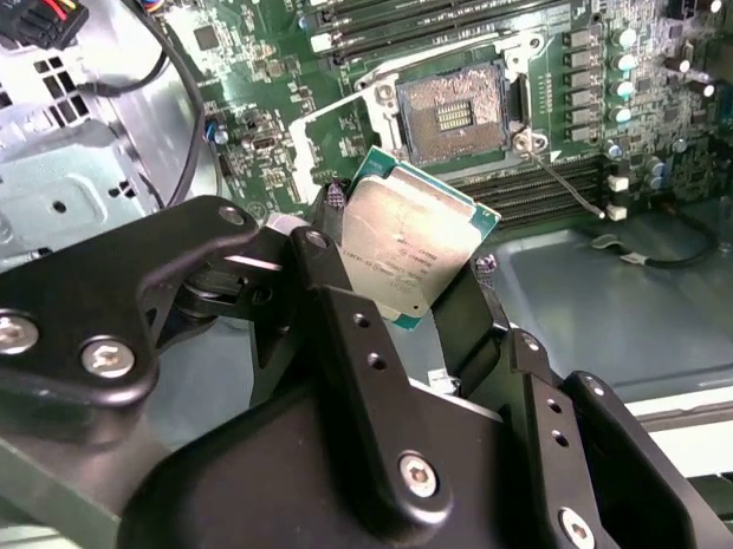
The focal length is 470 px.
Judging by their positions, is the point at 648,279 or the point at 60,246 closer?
the point at 60,246

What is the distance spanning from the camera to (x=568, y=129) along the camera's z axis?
26.9 cm

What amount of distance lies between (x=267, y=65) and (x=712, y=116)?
254 mm

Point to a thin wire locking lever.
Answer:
[564, 183]

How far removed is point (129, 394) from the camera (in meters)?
0.061

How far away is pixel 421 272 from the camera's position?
157 mm

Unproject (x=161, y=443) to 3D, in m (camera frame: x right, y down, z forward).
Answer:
(-0.029, 0.024, 0.066)

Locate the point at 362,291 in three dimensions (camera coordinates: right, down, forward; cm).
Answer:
(-0.1, 0.6, 15.8)

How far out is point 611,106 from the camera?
0.263 meters

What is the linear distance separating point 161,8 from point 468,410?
0.823 feet

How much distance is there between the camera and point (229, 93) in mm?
260

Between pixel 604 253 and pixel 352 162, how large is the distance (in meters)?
0.164

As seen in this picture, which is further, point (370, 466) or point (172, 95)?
point (172, 95)

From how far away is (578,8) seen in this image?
236 mm

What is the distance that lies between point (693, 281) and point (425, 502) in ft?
0.826

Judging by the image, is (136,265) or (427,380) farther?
(427,380)

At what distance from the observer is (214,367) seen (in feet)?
0.934

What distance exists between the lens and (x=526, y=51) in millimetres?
245

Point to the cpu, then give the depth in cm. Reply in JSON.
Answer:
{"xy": [409, 241], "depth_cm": 15.2}
